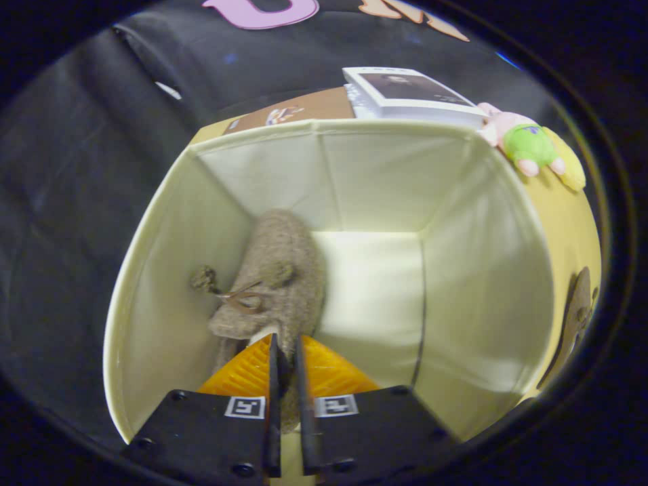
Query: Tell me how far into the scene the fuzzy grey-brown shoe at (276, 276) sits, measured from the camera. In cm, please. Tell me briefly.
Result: The fuzzy grey-brown shoe at (276, 276) appears at a camera distance of 14.0cm.
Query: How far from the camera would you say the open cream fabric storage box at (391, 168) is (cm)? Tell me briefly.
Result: Along the camera's viewing axis, the open cream fabric storage box at (391, 168) is 13.2cm out.
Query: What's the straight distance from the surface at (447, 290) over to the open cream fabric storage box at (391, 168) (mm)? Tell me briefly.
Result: Straight-line distance, the surface at (447, 290) to the open cream fabric storage box at (391, 168): 103mm.
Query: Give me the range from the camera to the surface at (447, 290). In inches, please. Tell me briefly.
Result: From where the picture was taken, the surface at (447, 290) is about 5.6in away.
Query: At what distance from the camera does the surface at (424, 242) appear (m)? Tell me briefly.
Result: In this image, the depth of the surface at (424, 242) is roughly 0.193m.
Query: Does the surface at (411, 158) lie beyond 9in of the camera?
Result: No.
